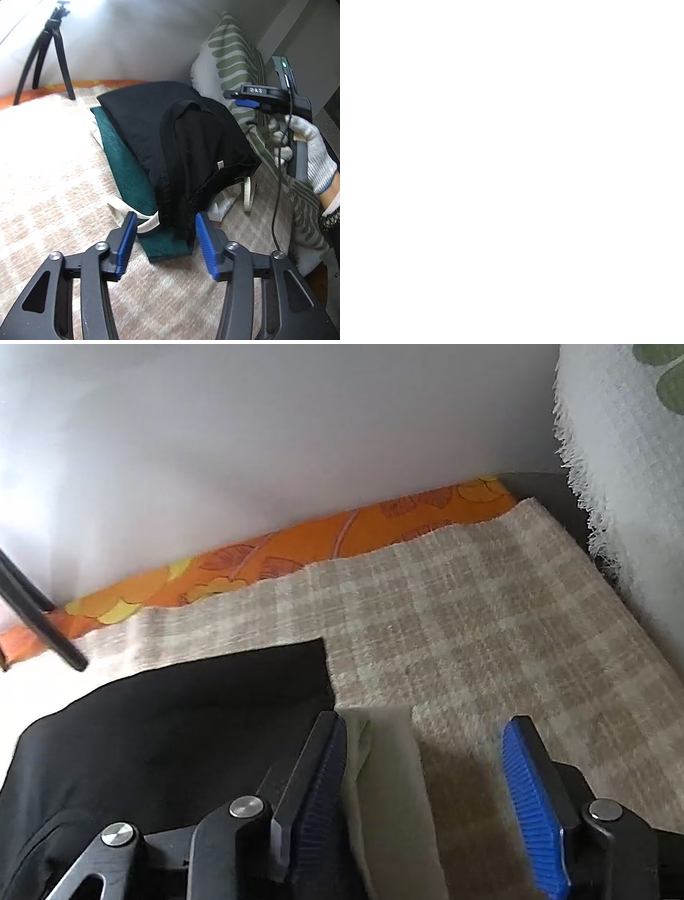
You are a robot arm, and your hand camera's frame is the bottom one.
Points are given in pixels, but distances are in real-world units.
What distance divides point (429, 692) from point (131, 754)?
0.17 meters

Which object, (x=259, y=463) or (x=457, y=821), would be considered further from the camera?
(x=259, y=463)

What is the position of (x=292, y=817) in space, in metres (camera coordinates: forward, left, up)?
(0.077, 0.010, -0.036)

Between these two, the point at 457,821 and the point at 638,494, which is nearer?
the point at 457,821

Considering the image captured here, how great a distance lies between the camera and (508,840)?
0.19 m

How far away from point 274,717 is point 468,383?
12.01 inches

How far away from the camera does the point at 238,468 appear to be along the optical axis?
0.35 meters

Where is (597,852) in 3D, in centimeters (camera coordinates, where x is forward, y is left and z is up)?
(6.3, -4.4, -4.2)

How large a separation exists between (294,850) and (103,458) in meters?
0.36

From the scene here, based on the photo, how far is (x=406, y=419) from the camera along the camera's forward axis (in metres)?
0.34

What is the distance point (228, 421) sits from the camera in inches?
12.60

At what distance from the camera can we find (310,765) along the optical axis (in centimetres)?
9.2

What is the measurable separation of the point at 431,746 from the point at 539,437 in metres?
0.30

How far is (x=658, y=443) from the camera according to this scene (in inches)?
8.67

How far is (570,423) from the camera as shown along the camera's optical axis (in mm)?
283

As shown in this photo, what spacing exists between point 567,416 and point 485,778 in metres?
0.27

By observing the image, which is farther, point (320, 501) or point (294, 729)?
point (320, 501)

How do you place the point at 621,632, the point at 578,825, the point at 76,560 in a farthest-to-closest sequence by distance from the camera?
the point at 76,560 > the point at 621,632 > the point at 578,825

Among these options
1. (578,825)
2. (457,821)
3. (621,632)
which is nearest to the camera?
(578,825)

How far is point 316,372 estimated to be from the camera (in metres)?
0.30

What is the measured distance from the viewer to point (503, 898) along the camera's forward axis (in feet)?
0.56

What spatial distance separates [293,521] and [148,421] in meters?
0.16

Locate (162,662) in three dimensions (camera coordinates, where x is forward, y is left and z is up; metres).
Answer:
(0.308, 0.133, -0.030)
